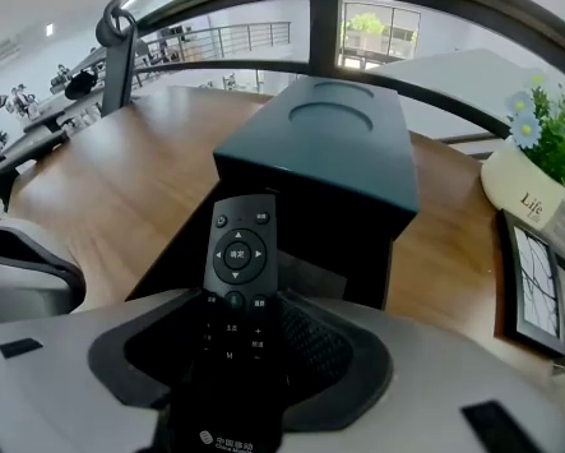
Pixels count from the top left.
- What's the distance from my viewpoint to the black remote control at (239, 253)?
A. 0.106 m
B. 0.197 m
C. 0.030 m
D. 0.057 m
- A
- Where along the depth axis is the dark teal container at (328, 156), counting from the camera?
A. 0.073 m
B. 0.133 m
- B
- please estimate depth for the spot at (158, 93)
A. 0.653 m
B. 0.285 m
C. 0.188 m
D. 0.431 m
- D
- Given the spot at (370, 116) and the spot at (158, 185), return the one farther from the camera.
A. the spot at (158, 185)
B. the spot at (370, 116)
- A
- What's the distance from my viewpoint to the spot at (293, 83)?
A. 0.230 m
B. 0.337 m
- A
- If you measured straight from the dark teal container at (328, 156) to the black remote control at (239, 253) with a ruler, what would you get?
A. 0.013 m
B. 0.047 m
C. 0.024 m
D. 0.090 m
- D
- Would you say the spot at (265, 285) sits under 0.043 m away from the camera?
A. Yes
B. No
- B
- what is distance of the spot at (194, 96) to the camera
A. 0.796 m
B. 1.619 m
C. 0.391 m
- C
